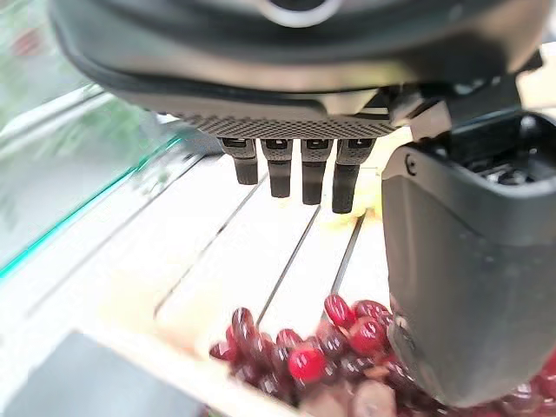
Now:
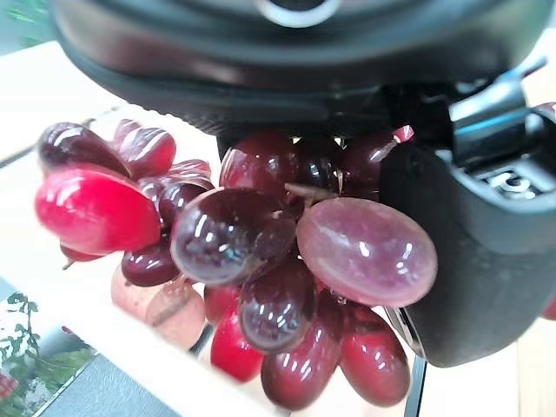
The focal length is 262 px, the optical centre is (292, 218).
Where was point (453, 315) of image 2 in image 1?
on the gripper
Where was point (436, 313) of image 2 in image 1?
on the gripper
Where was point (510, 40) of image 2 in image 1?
on the gripper
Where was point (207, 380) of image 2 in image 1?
out of view
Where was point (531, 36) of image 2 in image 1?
on the gripper
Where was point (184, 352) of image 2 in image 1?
out of view
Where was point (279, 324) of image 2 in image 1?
out of view
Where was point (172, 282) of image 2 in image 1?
out of view
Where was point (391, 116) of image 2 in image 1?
on the gripper
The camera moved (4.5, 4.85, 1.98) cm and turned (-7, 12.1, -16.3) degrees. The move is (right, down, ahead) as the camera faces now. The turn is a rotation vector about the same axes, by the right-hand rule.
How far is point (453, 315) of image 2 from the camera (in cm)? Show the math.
In image 1: it moves with the camera, so can't triangulate
Depth by eye ~ 6.1 cm
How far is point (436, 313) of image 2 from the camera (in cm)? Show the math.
In image 1: it moves with the camera, so can't triangulate
Depth by eye ~ 6.4 cm
